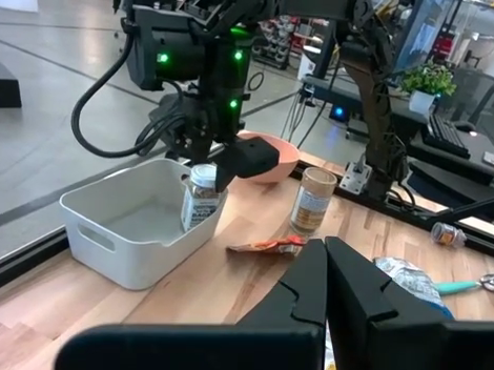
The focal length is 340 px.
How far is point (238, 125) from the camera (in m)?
0.437
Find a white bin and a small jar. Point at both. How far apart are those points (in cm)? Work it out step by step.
White bin: pixel (127, 252), depth ≈ 38.0 cm
Small jar: pixel (202, 198), depth ≈ 49.3 cm
Gap in the image plane ≈ 8.1 cm
Depth gap = 49.3 − 38.0 = 11.3 cm
Distance = √(gap in the image plane² + depth gap²) = √(8.1² + 11.3²) = 13.9 cm
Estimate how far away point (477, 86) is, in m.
2.537
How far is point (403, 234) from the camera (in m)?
0.715
